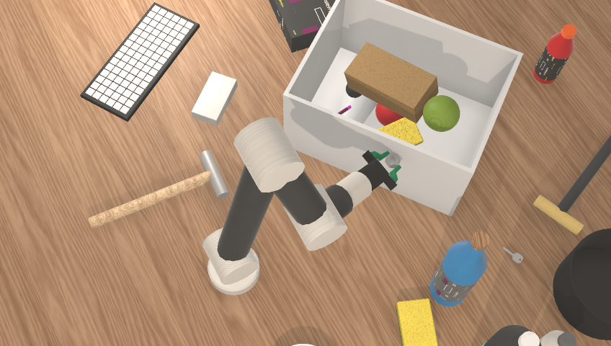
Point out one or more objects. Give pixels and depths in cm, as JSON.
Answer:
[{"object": "keyboard", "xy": [140, 61], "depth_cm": 176.3}, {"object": "box", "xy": [214, 99], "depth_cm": 170.8}]

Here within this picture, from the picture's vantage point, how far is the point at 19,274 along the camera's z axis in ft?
5.12

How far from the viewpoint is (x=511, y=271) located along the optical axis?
1.58 m

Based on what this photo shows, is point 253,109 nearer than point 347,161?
No

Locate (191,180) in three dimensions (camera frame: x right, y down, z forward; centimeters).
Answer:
(-24.6, 1.6, 162.6)

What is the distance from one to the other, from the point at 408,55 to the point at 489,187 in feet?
1.13

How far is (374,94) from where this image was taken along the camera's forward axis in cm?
156.9

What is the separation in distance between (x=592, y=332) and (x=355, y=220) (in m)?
0.52

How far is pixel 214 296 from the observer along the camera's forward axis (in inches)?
60.85

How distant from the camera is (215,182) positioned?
162.5cm

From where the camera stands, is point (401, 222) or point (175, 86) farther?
point (175, 86)

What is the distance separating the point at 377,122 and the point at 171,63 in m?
0.50

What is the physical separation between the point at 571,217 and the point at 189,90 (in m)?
0.89

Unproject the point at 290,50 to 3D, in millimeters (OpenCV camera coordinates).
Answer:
(-37, -293, 1799)

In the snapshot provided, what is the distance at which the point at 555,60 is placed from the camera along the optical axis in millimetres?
1684

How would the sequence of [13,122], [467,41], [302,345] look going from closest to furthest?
[302,345]
[467,41]
[13,122]

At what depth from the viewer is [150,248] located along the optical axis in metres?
1.59

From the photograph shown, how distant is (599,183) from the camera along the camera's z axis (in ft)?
5.46
